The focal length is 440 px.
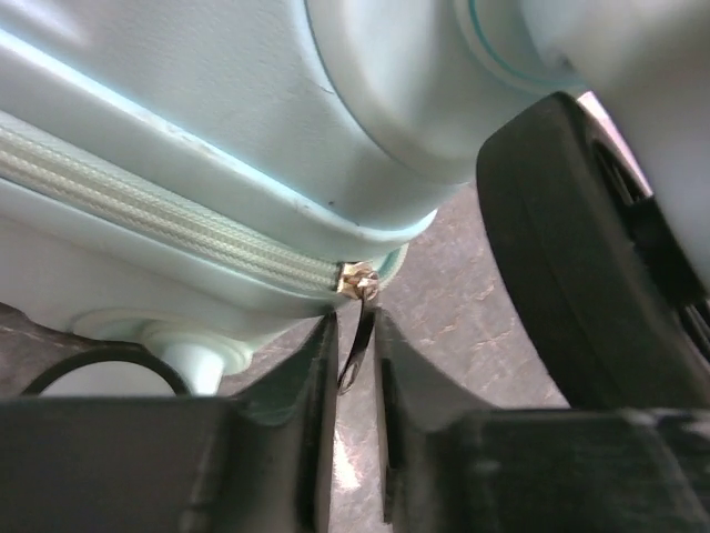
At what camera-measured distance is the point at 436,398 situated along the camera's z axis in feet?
0.253

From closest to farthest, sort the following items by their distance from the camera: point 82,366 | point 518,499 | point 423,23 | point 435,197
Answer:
1. point 518,499
2. point 423,23
3. point 435,197
4. point 82,366

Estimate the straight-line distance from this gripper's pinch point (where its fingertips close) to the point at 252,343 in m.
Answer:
0.056

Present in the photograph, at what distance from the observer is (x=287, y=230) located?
115mm

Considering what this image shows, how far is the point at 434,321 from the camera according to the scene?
0.343 meters

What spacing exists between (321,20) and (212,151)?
38 millimetres

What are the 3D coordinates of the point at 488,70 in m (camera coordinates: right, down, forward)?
(0.024, -0.038, 0.082)

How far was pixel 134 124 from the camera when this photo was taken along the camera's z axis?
0.088m

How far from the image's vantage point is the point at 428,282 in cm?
36.0

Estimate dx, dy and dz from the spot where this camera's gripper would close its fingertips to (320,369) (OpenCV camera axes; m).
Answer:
(-0.007, 0.003, -0.055)

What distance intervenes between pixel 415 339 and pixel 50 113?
0.268 m

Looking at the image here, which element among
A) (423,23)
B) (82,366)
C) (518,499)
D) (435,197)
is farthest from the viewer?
(82,366)

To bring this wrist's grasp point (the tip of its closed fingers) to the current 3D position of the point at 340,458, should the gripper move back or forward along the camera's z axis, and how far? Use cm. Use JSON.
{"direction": "forward", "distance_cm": 8.9}

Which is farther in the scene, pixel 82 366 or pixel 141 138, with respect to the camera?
pixel 82 366

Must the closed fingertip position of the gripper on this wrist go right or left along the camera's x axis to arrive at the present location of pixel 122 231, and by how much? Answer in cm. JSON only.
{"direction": "left", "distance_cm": 5.6}

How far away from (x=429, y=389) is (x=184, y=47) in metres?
0.077

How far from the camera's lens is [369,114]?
86 mm

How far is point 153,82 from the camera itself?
3.28 inches

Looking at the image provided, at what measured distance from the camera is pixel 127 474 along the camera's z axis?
3.0 centimetres

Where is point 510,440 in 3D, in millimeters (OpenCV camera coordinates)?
(11, 13, 32)

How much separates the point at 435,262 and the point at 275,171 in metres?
0.292

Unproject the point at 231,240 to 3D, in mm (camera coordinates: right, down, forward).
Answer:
(-34, -7, 112)

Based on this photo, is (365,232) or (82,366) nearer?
(365,232)

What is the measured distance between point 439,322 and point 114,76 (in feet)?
0.974

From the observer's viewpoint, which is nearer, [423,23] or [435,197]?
[423,23]

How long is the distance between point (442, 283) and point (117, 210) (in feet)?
0.992

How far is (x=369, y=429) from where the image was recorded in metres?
0.259
